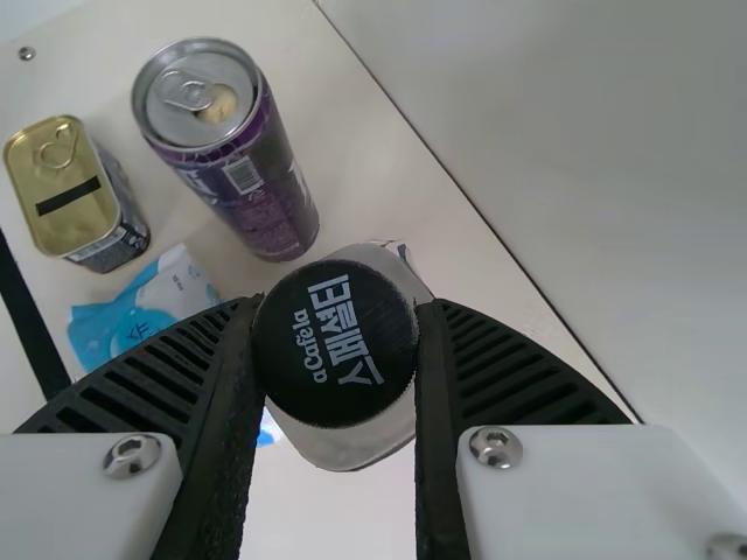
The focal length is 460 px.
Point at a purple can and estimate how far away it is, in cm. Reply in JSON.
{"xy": [203, 104], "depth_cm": 18.4}
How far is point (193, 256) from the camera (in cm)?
32.8
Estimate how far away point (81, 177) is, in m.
0.296
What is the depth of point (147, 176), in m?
0.345
